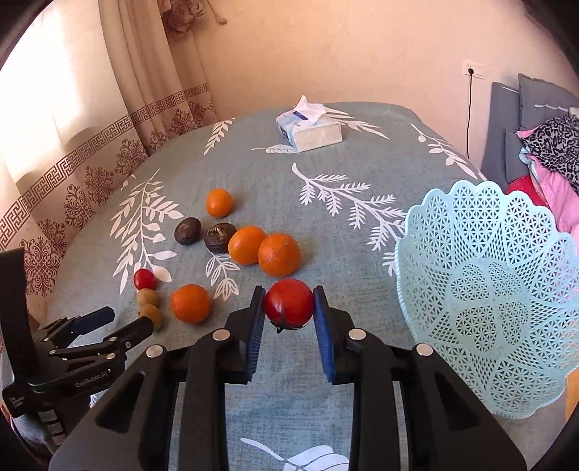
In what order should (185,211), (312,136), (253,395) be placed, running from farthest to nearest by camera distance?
(312,136) → (185,211) → (253,395)

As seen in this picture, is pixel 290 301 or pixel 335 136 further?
pixel 335 136

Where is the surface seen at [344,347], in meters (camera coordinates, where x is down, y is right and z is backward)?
(0.040, 0.021, -0.073)

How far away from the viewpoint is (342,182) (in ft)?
0.974

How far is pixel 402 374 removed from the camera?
0.201ft

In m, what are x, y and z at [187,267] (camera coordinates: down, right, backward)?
(0.035, -0.116, -0.242)

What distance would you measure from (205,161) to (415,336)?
47.4 cm

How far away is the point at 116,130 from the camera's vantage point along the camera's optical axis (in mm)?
473

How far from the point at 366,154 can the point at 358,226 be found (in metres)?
0.170

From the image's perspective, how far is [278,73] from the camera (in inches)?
36.02

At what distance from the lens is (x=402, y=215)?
23.5 cm

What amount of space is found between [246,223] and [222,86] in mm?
1100

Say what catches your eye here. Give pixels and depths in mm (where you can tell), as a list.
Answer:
- tissue box [309,128]: 354 mm
- pale blue lattice basket [488,290]
- red tomato [289,304]: 107 mm

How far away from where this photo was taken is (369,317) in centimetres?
16.4

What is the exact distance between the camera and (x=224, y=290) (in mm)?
213

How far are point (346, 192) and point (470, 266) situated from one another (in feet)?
0.589

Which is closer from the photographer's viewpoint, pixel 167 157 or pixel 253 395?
pixel 253 395

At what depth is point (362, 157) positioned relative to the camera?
1.096ft
